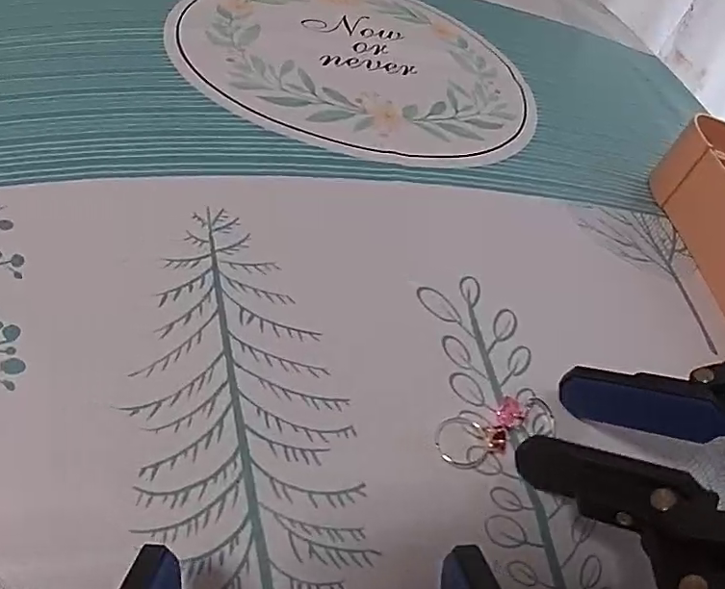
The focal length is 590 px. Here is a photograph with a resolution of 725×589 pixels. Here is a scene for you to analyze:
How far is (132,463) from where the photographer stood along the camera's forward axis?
0.143 m

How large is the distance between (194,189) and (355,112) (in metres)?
0.093

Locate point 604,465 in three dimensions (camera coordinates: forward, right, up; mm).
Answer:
(151, 68, -45)

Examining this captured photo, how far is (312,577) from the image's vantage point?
13.8 cm

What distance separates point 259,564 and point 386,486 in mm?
43

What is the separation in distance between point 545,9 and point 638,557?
452 millimetres

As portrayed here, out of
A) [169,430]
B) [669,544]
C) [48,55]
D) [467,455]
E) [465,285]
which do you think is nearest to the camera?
[669,544]

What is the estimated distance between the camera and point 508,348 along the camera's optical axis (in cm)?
20.3

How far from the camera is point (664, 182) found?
0.299 metres

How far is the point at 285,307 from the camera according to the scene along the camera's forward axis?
0.187 m

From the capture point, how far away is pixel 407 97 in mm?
287

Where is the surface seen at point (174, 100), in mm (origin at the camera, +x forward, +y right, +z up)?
(240, -79, 87)

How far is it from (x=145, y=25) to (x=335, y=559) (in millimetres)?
273

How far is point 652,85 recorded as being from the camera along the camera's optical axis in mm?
433

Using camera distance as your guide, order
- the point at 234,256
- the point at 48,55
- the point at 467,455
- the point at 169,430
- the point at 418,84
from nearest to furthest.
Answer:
the point at 169,430
the point at 467,455
the point at 234,256
the point at 48,55
the point at 418,84

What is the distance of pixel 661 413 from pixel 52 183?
0.224 metres

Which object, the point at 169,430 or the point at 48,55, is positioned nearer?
the point at 169,430

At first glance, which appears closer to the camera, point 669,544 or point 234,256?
point 669,544

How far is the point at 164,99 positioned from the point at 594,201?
0.208 metres

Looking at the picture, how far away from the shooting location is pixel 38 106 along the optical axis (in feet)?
0.718

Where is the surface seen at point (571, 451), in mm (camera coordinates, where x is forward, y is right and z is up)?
(159, 61, -43)

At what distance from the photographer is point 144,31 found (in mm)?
271

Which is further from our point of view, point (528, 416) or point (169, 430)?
point (528, 416)
